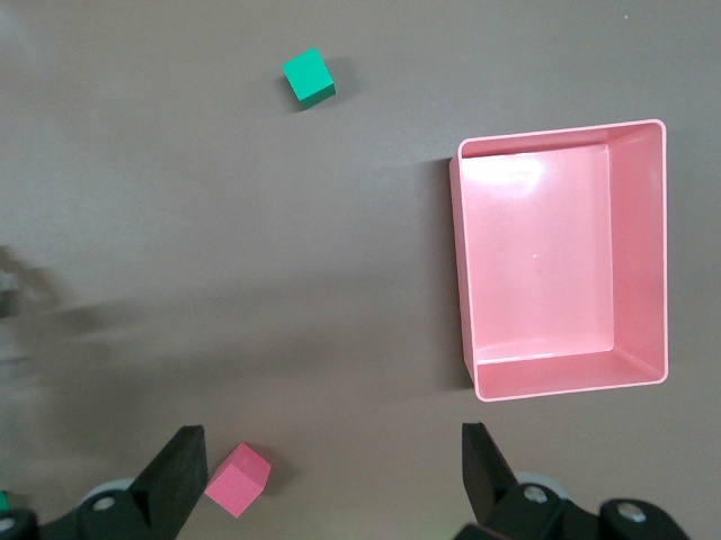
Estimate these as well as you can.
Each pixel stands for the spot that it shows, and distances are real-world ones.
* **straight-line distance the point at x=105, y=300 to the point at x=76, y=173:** 0.181 meters
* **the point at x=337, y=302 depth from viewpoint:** 0.625 meters
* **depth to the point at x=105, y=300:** 0.623 meters
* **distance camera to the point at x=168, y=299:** 0.623 meters
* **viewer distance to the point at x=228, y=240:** 0.611 meters
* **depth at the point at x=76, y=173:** 0.596 meters
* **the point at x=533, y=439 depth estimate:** 0.657 meters
